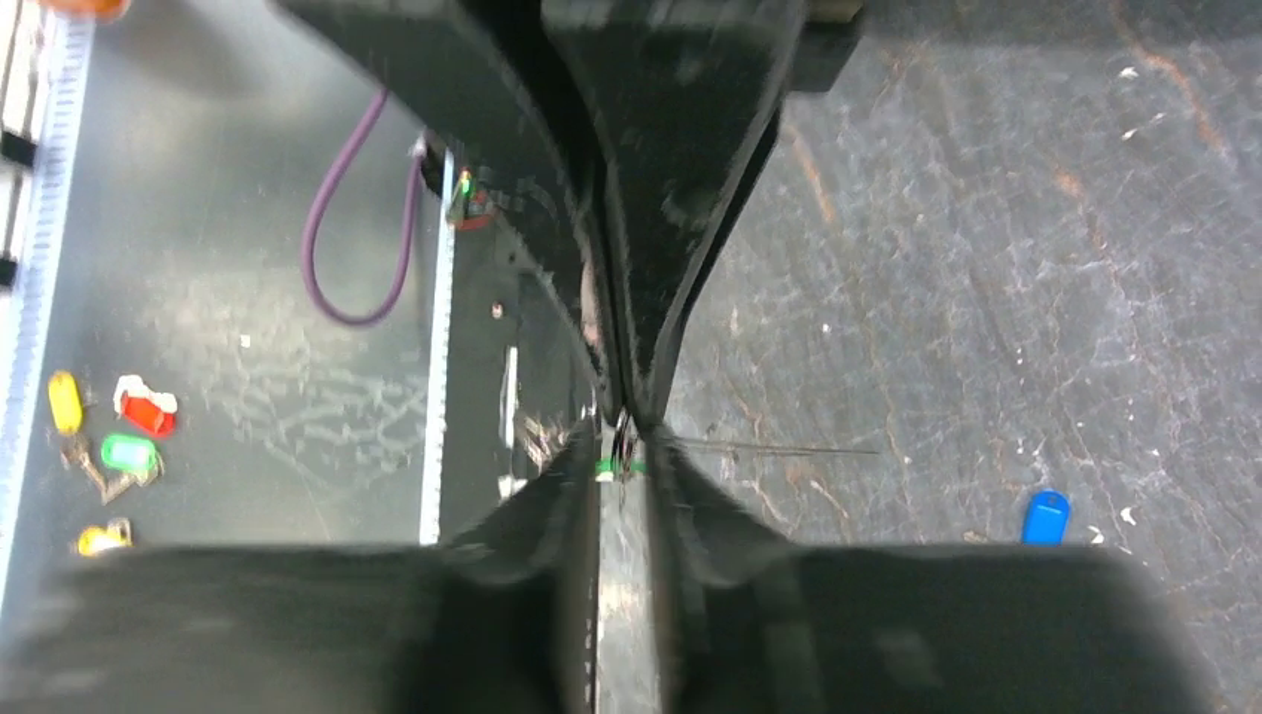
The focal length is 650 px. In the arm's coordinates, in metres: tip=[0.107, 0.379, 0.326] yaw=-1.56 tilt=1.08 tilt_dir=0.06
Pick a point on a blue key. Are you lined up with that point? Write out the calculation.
Blue key: at (1049, 505)
Spot straight below the gripper: (669, 466)
Error right in the picture ≈ 0.248 m
Error up in the picture ≈ -0.027 m
Picture right, in the arm's axes = (cos(yaw), sin(yaw)) = (cos(-1.56), sin(-1.56)) = (0.011, -1.000)
Picture up, in the arm's axes = (-sin(yaw), cos(yaw)) = (1.000, 0.011)
Move = error right * picture right + error up * picture up = 0.248 * (0.011, -1.000) + (-0.027) * (1.000, 0.011) = (-0.024, -0.248) m
New position = tip + move = (0.107, 0.379) + (-0.024, -0.248) = (0.083, 0.131) m
Distance to move = sqrt((-0.024)^2 + (-0.248)^2) = 0.249 m
Lined up (within 0.02 m)? 0.249 >= 0.02, so no
